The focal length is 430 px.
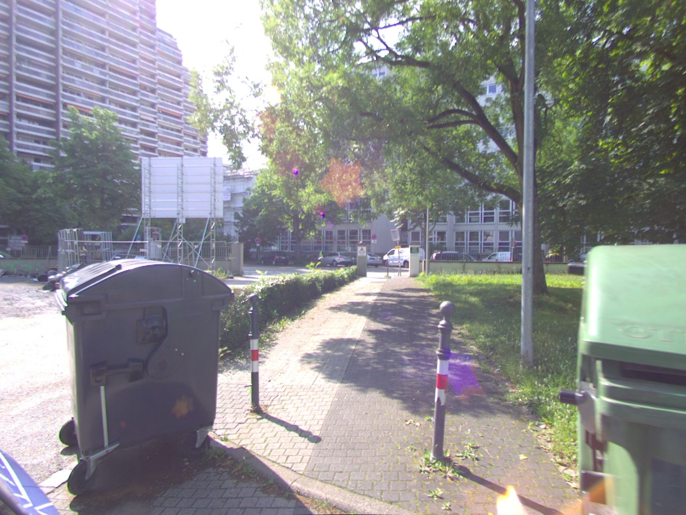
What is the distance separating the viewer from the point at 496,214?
673 inches

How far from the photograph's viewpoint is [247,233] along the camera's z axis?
165 feet

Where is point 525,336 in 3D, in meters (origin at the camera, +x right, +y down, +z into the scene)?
(3.13, 1.31, 7.30)

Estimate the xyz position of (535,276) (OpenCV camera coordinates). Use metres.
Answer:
(10.57, 1.03, 23.30)

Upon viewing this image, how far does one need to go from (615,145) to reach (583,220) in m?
11.7

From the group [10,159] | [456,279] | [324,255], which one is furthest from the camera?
[324,255]

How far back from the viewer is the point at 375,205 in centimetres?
1726

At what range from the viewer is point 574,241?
10.1 metres

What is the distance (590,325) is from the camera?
8850mm

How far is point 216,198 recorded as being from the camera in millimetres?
24841

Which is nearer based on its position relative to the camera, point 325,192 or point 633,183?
point 325,192

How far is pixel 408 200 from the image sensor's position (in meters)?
18.9

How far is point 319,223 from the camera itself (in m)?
45.1

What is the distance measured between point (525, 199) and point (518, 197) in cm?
24

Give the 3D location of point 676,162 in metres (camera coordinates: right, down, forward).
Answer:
(10.07, -2.77, 12.77)

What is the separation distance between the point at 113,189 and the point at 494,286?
24.4 meters

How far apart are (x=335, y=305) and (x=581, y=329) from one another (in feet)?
19.5

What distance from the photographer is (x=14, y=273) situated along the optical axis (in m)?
26.4

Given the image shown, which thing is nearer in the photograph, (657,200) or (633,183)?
(633,183)

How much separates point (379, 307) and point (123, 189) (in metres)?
24.9

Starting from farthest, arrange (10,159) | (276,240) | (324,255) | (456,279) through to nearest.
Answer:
(324,255) → (276,240) → (10,159) → (456,279)

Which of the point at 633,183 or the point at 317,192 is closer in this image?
the point at 317,192

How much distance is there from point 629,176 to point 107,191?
32.5 metres
